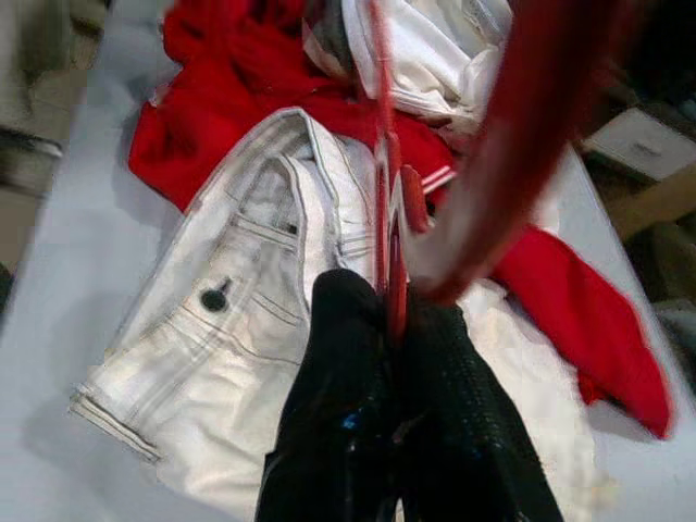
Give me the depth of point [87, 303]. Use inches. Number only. 10
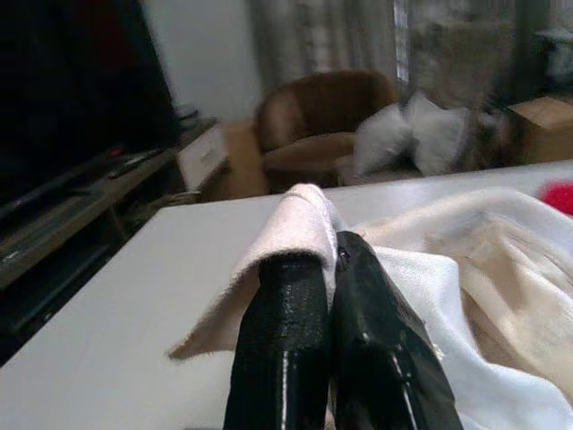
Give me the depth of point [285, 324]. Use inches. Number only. 2
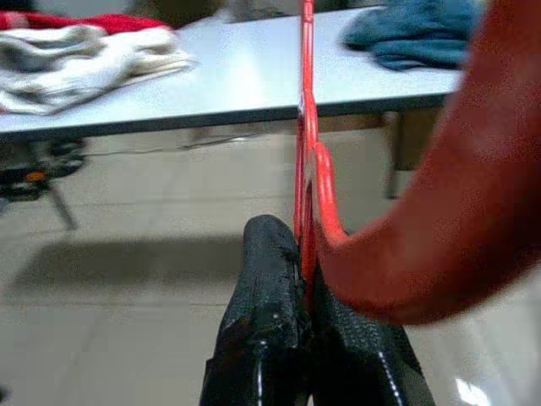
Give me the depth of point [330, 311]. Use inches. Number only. 3
